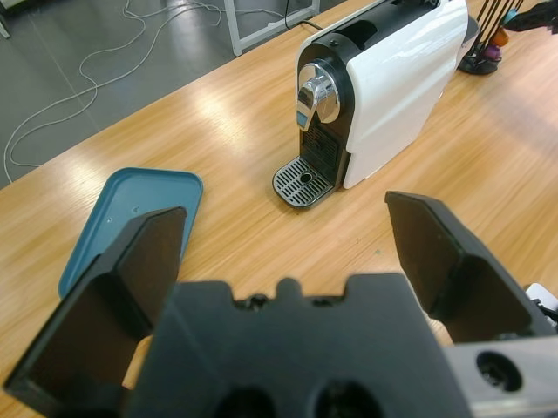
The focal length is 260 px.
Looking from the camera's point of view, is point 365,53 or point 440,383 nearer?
point 440,383

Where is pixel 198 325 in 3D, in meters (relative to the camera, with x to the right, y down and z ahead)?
(-0.017, 0.020, 0.051)

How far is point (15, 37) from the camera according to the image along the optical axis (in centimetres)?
209.6

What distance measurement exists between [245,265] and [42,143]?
6.261ft

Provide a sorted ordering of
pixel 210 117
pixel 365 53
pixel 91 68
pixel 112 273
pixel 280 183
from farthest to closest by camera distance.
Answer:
pixel 91 68 → pixel 210 117 → pixel 280 183 → pixel 365 53 → pixel 112 273

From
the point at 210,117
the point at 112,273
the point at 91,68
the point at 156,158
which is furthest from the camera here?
the point at 91,68

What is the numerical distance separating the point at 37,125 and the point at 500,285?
91.97 inches

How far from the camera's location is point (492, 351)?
4.7 centimetres

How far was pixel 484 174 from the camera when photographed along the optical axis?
0.434m

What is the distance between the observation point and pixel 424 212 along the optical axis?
0.090 m

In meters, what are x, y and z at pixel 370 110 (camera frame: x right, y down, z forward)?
(0.094, -0.127, 0.284)

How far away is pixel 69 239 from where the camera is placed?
1.363 feet

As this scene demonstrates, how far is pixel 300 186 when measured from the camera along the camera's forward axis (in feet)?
1.350

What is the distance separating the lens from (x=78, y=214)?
1.426ft

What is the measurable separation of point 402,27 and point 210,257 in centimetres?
36.9

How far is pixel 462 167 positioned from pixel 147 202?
541 millimetres

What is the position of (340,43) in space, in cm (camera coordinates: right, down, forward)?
(5.4, -17.7, 25.0)

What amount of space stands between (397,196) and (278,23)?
91.18 inches

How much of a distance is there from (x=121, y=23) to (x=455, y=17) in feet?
8.903

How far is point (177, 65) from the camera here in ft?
5.858

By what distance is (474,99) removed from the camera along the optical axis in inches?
19.98

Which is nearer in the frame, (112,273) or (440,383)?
(440,383)

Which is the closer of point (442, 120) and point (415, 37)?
point (415, 37)
